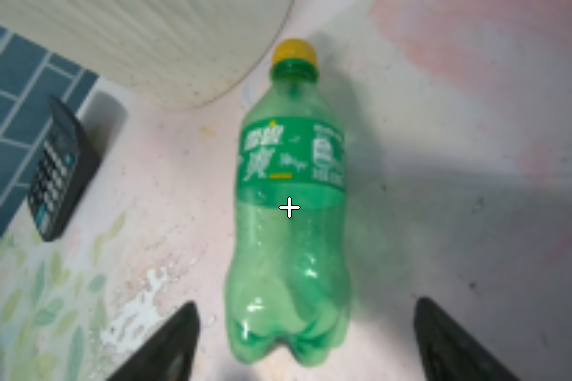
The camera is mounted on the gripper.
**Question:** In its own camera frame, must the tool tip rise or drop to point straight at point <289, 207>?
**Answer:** up

